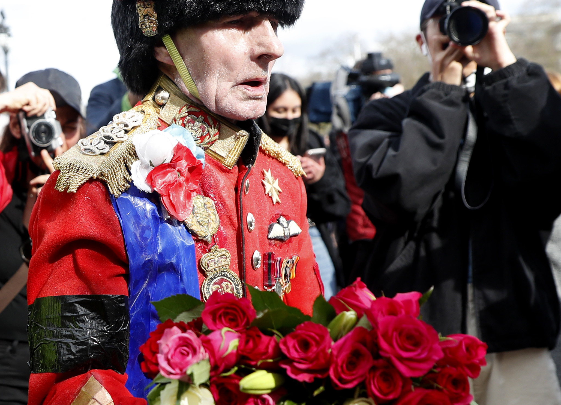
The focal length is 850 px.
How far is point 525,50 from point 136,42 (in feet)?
136

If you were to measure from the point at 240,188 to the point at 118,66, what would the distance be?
1.60 ft

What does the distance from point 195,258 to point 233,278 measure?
89mm

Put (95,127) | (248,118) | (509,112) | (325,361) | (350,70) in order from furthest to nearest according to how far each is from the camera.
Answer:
1. (350,70)
2. (95,127)
3. (509,112)
4. (248,118)
5. (325,361)

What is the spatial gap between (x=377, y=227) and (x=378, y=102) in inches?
20.6

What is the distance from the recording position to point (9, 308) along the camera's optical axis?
331cm

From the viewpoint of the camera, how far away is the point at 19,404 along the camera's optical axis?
317 centimetres

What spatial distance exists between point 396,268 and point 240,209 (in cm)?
142

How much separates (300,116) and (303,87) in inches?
63.9

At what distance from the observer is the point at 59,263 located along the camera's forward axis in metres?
1.53

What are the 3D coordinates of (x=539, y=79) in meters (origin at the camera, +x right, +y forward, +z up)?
(0.86, 2.95, 0.41)

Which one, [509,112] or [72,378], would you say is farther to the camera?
[509,112]

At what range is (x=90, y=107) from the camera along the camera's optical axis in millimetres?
5281

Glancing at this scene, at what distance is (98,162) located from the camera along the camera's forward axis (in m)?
1.60

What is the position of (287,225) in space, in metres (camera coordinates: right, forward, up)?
(0.01, 1.83, -0.05)

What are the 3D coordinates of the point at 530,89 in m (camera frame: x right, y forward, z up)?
(0.82, 2.92, 0.38)

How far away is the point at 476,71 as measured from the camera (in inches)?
123

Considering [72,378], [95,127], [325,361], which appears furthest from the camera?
[95,127]

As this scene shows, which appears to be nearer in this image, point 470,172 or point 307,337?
point 307,337

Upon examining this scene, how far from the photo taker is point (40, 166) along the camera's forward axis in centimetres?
352

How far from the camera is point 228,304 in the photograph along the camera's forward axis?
1.25 m

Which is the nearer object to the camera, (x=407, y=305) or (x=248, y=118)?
(x=407, y=305)

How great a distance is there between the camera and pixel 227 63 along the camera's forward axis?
5.57 ft
